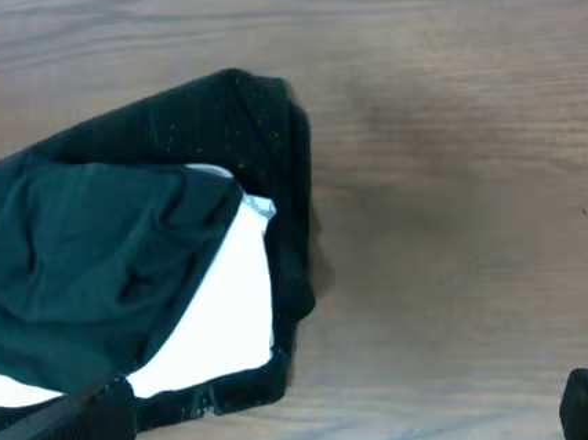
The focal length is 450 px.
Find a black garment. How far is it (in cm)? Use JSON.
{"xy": [66, 276], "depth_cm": 23.9}
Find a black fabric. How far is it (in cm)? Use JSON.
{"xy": [227, 120], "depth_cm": 34.8}
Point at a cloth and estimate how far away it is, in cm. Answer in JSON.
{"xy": [217, 345], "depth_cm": 27.3}
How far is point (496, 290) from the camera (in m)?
0.345
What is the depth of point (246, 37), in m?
0.458
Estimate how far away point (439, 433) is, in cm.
31.9
